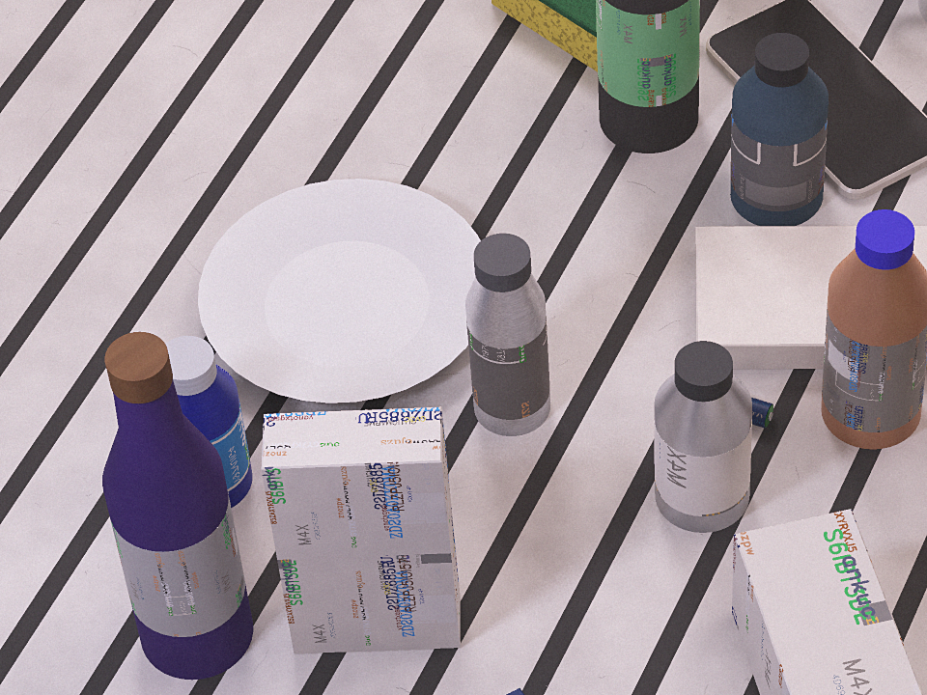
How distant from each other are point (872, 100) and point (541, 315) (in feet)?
1.024

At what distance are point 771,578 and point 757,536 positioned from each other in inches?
1.06

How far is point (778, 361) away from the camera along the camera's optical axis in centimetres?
167.6

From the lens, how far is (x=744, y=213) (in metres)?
1.752

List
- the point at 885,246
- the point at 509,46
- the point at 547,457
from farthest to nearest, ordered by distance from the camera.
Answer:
the point at 509,46
the point at 547,457
the point at 885,246

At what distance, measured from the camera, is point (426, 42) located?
6.108ft

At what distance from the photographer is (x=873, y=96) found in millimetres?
1801

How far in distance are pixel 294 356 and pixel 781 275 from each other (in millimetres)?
279

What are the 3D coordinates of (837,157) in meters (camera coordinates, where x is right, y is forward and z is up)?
(0.220, 1.771, 0.112)

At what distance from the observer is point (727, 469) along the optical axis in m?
1.575

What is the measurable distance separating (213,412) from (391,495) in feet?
0.498

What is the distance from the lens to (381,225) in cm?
175.5

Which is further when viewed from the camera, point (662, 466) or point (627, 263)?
point (627, 263)

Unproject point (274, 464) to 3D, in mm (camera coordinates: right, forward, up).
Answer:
(-91, 1455, -57)

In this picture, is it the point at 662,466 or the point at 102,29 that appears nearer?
the point at 662,466

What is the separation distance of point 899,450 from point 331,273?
0.344 metres

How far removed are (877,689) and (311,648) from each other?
303mm

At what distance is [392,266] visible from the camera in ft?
5.712

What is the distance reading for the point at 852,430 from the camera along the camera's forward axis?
163.5 centimetres

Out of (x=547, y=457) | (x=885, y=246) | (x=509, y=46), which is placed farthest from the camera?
(x=509, y=46)

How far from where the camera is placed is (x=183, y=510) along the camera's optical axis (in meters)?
1.464

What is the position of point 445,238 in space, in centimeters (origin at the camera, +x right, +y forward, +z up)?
(-1.0, 174.0, 6.3)
